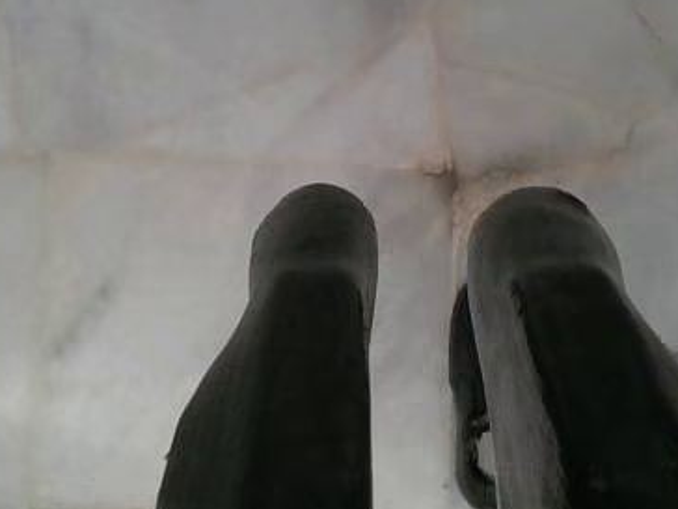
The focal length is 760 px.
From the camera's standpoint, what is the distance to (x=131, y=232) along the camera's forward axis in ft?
2.144

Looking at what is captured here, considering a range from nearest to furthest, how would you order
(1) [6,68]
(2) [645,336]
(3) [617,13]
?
(2) [645,336], (3) [617,13], (1) [6,68]

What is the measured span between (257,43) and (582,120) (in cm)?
27.9

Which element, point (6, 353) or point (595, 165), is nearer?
point (595, 165)

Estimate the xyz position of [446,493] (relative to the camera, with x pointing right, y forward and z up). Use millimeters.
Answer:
(89, 640, -197)

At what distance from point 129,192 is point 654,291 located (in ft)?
1.474

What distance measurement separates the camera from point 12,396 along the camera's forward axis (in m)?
0.675

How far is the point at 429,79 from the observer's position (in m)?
0.619

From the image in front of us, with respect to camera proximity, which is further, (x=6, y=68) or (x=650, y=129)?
(x=6, y=68)

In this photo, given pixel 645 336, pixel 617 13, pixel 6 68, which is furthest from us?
pixel 6 68

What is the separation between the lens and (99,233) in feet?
2.154

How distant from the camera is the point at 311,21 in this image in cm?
62.5

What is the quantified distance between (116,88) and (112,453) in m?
0.314

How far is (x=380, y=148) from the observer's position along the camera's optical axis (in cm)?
62.7

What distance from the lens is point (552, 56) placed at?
1.995 ft

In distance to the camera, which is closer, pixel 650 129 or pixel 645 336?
pixel 645 336

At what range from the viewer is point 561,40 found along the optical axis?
23.87 inches

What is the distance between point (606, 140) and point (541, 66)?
0.082 metres

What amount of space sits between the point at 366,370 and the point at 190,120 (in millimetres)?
600

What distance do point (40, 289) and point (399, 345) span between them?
31.4 centimetres

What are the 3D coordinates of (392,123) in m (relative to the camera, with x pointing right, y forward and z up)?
(0.044, 0.625, 0.110)

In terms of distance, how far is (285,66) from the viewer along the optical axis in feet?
2.067

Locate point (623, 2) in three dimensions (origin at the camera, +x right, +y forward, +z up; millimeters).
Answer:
(235, 599, 208)
